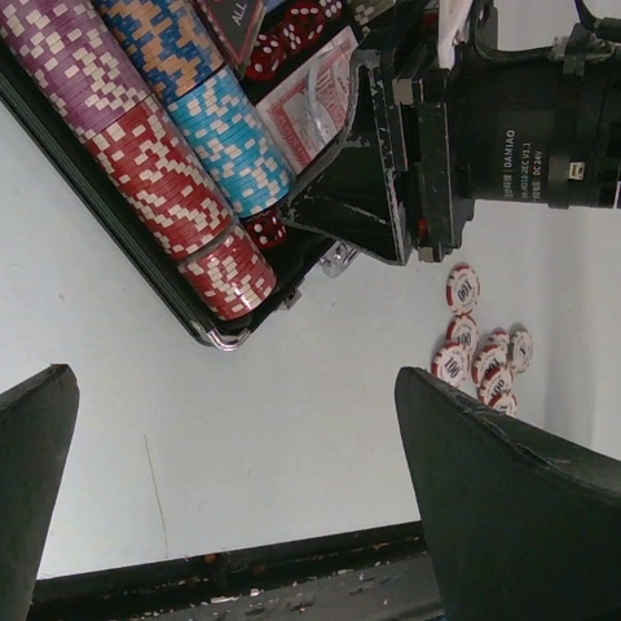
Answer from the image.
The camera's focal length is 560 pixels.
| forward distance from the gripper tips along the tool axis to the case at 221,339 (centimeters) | 8.9 |
